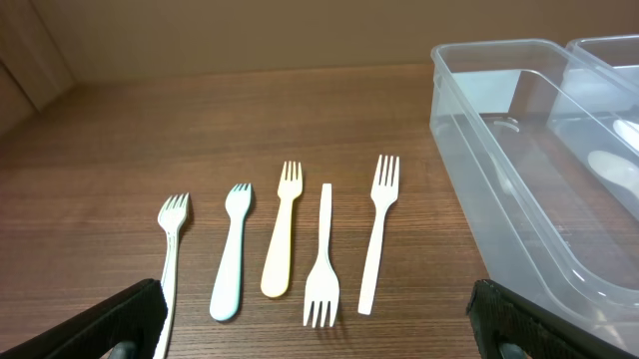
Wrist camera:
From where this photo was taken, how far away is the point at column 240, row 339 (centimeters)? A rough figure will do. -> It's roughly 24 cm from the lens.
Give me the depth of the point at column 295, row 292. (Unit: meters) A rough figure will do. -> 0.26 m, roughly.
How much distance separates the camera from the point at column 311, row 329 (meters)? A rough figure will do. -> About 0.24 m from the camera.
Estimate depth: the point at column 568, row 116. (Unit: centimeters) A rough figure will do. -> Roughly 35 cm.
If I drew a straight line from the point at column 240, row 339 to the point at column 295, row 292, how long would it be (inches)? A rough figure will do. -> Estimated: 2 in.
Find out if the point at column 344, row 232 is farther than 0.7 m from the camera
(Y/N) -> N
